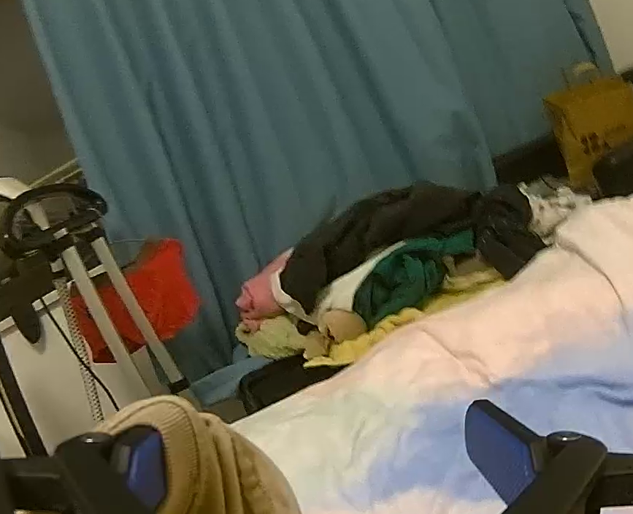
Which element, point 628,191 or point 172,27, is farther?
point 172,27

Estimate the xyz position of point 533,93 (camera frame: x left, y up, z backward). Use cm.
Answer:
(-71.1, 54.8, -163.7)

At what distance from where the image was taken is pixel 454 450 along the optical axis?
368 mm

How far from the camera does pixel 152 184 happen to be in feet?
4.78

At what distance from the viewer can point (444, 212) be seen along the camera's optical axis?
3.867 feet

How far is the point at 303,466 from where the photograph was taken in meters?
0.43

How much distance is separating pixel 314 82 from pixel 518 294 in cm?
112.3

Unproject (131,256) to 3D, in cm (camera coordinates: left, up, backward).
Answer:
(47.2, 0.4, -133.2)

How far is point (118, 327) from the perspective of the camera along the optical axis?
1168 millimetres

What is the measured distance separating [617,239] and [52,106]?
167.9 cm

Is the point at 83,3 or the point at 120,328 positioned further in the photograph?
the point at 83,3

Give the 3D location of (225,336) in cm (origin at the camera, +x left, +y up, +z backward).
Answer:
(25.1, -22.0, -147.9)

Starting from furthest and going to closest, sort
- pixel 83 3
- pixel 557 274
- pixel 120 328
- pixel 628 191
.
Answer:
pixel 83 3
pixel 120 328
pixel 628 191
pixel 557 274

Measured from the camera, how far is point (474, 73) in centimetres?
159.3

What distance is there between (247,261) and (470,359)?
3.606ft

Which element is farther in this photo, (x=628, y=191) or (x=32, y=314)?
(x=32, y=314)

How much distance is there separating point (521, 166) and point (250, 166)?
825mm

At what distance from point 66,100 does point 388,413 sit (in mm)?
1298

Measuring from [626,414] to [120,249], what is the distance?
127.9cm

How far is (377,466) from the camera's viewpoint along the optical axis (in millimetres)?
388

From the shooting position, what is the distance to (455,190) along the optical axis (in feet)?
3.98

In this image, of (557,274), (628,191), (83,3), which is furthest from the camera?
(83,3)

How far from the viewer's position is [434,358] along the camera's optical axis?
0.51 metres
